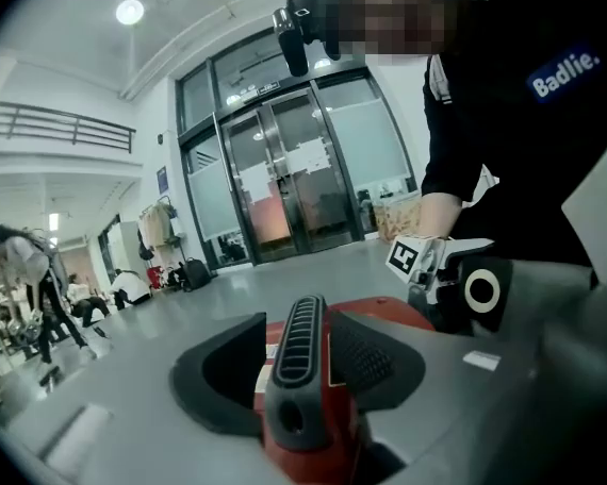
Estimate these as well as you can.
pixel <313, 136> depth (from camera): 198.3 cm
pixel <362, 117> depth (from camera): 183.8 cm
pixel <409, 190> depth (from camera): 197.0 cm
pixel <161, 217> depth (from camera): 187.2 cm
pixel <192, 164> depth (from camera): 240.6 cm
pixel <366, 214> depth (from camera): 215.1 cm
